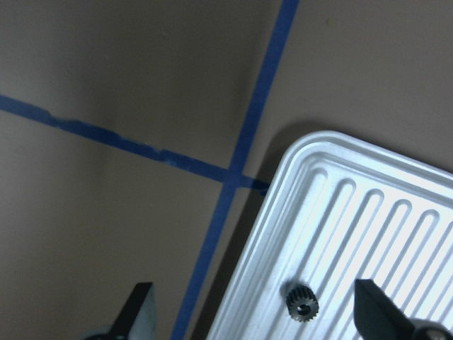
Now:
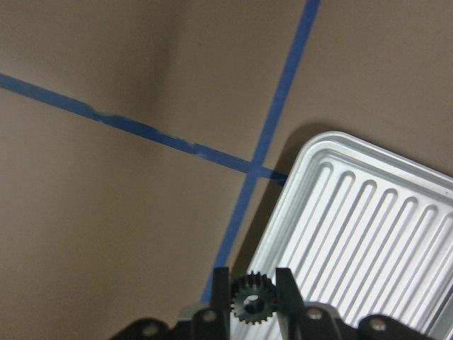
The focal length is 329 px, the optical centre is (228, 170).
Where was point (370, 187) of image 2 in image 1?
[376, 197]
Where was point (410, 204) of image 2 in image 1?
[430, 217]
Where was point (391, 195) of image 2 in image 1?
[404, 207]
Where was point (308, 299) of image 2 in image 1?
[306, 328]
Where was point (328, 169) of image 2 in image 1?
[321, 176]
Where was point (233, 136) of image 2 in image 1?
[206, 140]
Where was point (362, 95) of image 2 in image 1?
[361, 85]
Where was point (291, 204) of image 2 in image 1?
[279, 218]
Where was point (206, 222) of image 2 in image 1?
[181, 238]
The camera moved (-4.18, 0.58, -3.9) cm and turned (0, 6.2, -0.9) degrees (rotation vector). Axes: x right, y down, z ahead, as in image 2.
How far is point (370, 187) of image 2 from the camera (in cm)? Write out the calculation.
In image 1: (376, 197)
Lens distortion: small
Without the rotation = (376, 197) rotated by (0, -6.2, 0.9) degrees = (335, 198)
Disparity in x = 335 - 370 = -35 px
Pixels from centre = 335 - 228 = 107 px
Depth = (focal length · move right - pixels from centre · move ahead) / disparity = (329 · (-4.18) - 107 · (-3.9)) / (-35) = (-1375.22 - (-417.3)) / (-35) = -957.92 / (-35) = 27.4 cm
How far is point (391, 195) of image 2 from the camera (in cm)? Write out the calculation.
In image 1: (404, 207)
Lens distortion: small
Without the rotation = (404, 207) rotated by (0, -6.2, 0.9) degrees = (360, 208)
Disparity in x = 360 - 391 = -31 px
Pixels from centre = 360 - 228 = 132 px
Depth = (focal length · move right - pixels from centre · move ahead) / disparity = (329 · (-4.18) - 132 · (-3.9)) / (-31) = (-1375.22 - (-514.8)) / (-31) = -860.42 / (-31) = 27.8 cm
